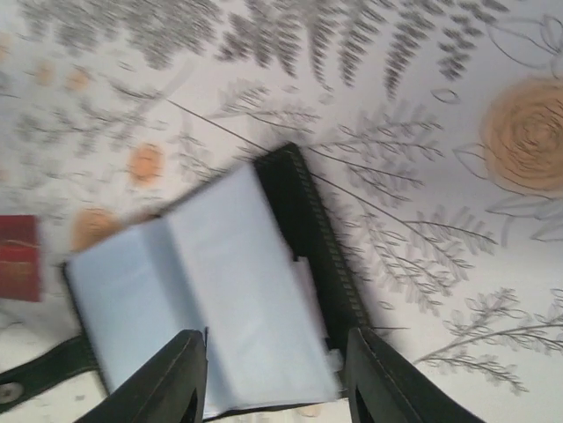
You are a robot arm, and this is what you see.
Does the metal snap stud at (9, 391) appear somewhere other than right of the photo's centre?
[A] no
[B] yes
[B]

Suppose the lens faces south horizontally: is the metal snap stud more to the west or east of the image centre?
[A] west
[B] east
[B]

